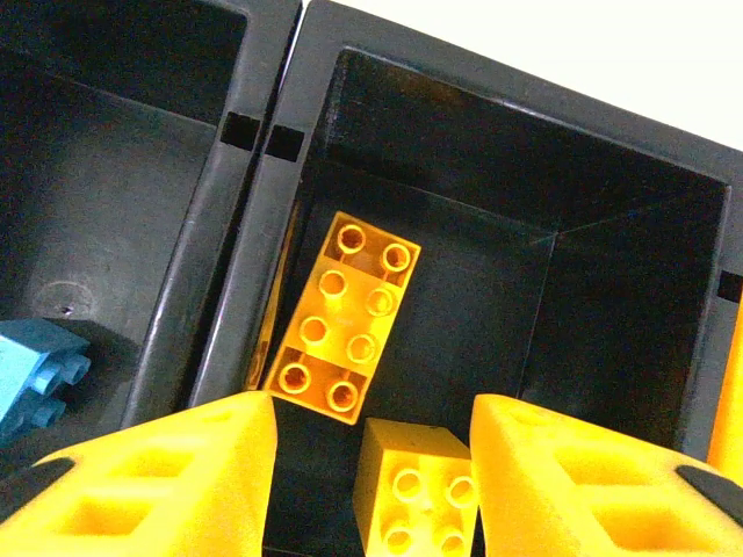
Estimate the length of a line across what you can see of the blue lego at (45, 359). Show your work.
Actual size ≈ 3.4 cm
Edges: (45, 320), (45, 426)
Size in pixels = 426 − 320 = 106 px
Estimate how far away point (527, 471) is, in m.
0.06
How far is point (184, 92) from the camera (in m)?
0.15
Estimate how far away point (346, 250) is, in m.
0.15
